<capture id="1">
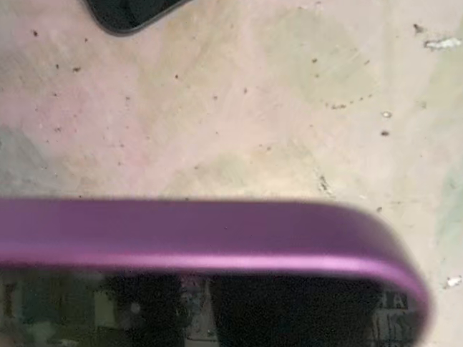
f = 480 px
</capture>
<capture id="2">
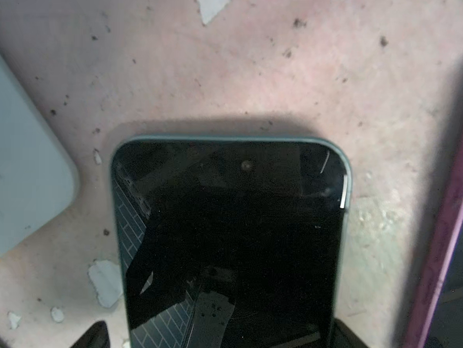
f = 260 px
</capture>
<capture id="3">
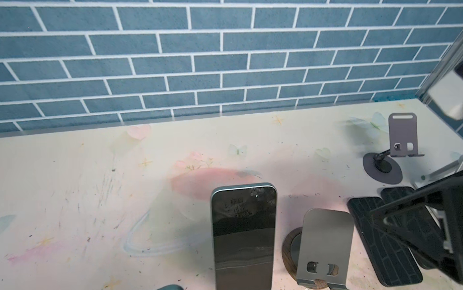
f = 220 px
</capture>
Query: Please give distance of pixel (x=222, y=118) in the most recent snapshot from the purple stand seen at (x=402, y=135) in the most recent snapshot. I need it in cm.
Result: 37.6
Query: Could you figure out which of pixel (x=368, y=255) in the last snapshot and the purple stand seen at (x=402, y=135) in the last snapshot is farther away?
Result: purple stand seen at (x=402, y=135) in the last snapshot
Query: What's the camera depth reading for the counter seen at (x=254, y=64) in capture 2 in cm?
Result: 7.4
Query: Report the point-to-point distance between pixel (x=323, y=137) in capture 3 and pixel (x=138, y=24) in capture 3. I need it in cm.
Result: 43.7
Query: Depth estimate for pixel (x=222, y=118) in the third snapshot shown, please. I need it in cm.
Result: 54.8
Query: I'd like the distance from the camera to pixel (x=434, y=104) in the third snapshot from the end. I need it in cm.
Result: 19.9
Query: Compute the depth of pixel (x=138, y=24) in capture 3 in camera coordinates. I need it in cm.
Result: 43.4
